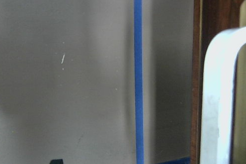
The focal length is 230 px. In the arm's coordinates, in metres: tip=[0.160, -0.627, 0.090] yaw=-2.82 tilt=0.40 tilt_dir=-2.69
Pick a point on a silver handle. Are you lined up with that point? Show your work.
Silver handle: at (217, 109)
Where the gripper would land: (92, 128)
Error right in the image ≈ 0.034 m
Error up in the image ≈ 0.041 m
Image right, in the arm's axes = (cos(yaw), sin(yaw)) = (cos(-2.82), sin(-2.82)) = (-0.949, -0.316)
Image up, in the arm's axes = (-sin(yaw), cos(yaw)) = (0.316, -0.949)
Move = error right * image right + error up * image up = 0.034 * (-0.949, -0.316) + 0.041 * (0.316, -0.949) = (-0.019, -0.050) m
Target = tip + move = (0.160, -0.627) + (-0.019, -0.050) = (0.141, -0.677) m
Distance to move = sqrt((-0.019)^2 + (-0.050)^2) = 0.053 m
Lined up (within 0.02 m)? 0.053 >= 0.02, so no
